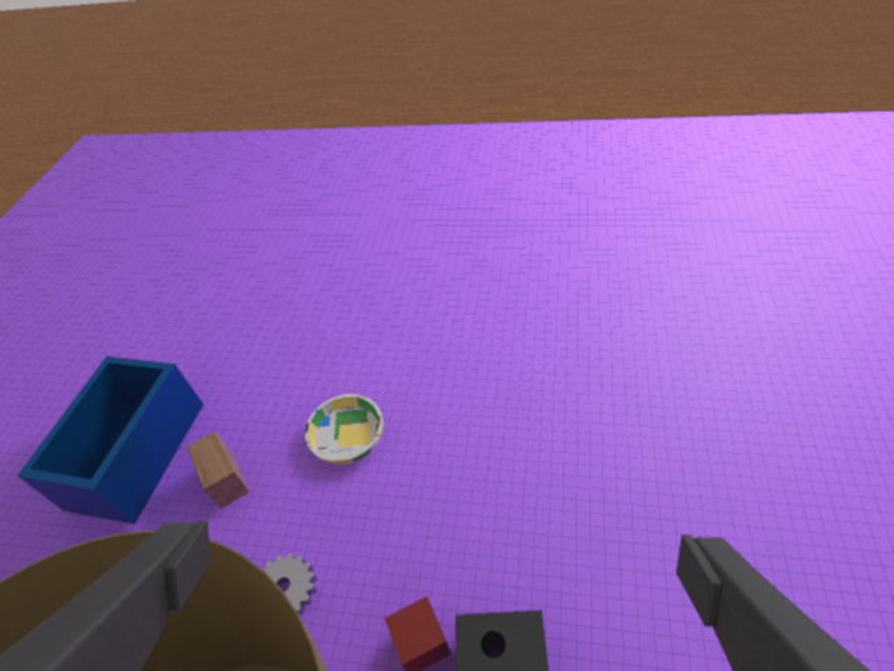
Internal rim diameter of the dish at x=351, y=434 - 75 mm
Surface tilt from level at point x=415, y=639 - 0 deg
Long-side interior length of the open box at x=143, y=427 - 129 mm
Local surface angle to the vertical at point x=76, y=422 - 0 deg
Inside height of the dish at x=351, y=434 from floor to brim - 14 mm
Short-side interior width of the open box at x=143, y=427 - 69 mm
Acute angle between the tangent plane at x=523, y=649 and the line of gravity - 90 deg
